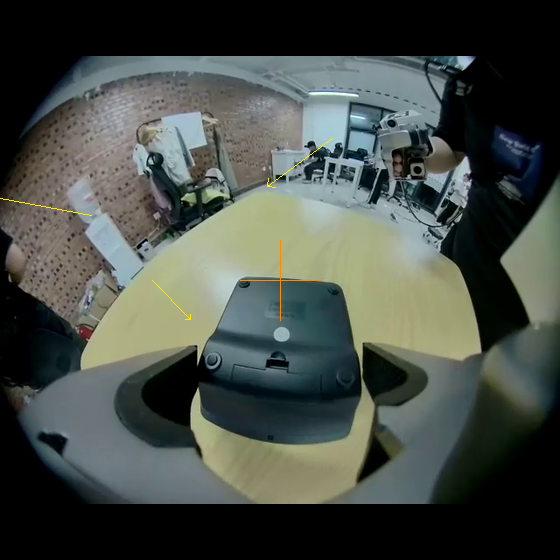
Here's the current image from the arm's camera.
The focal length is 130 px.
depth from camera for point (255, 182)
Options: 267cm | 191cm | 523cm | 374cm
267cm

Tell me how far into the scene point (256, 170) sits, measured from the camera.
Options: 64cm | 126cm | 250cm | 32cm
250cm

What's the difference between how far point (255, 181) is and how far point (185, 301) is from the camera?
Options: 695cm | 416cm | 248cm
248cm

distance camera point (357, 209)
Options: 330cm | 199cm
199cm

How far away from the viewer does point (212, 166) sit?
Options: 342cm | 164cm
164cm

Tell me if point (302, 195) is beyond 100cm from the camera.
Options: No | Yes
Yes

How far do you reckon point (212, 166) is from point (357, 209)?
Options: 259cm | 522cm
259cm

